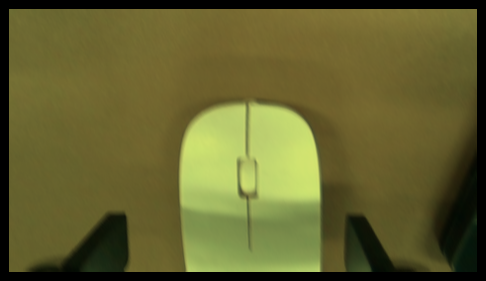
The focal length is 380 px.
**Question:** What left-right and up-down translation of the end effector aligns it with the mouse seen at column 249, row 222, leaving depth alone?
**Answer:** Jog 0.2 inches right and 0.5 inches up.

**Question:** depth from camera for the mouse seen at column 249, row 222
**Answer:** Looks like 5.9 inches.

